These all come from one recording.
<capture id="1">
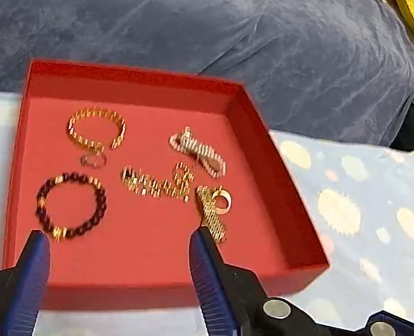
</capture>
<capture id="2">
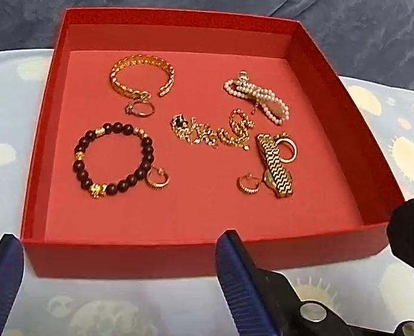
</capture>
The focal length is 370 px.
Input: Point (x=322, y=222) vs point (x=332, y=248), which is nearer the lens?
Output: point (x=332, y=248)
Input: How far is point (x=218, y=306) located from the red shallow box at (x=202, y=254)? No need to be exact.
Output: about 4 cm
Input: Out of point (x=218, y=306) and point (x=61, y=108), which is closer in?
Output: point (x=218, y=306)
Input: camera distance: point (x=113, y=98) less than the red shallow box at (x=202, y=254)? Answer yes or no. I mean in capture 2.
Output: no
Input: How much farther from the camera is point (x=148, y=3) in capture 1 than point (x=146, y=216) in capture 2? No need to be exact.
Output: 48 cm
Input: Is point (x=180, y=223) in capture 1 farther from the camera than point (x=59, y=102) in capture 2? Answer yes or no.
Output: yes
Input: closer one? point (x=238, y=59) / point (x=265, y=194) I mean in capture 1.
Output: point (x=265, y=194)
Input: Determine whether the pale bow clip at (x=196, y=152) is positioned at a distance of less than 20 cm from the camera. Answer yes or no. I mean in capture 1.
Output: no
